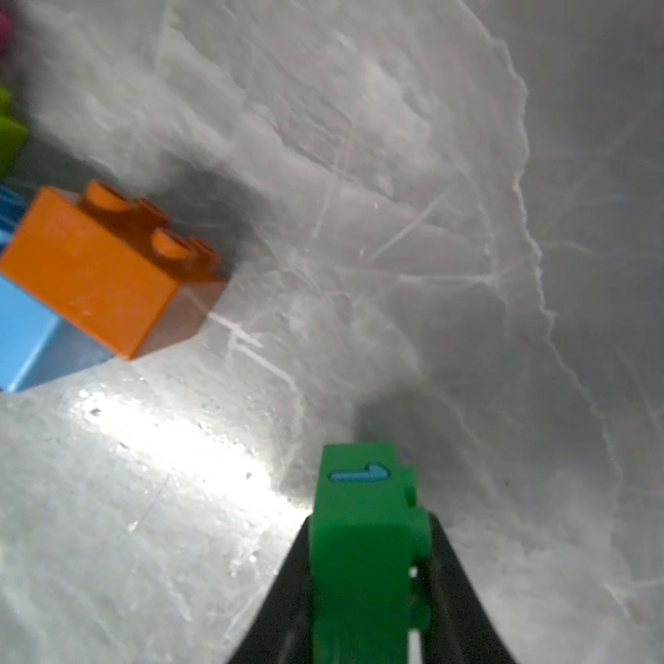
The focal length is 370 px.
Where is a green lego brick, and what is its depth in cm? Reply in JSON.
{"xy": [370, 529], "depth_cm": 6.9}
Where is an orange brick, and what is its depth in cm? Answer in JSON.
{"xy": [97, 257], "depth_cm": 7.7}
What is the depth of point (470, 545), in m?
0.12
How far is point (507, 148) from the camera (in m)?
0.11
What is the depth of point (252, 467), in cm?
11.3
